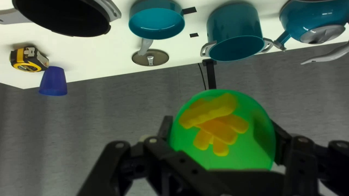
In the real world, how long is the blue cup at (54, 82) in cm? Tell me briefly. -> Roughly 8.8 cm at its longest.
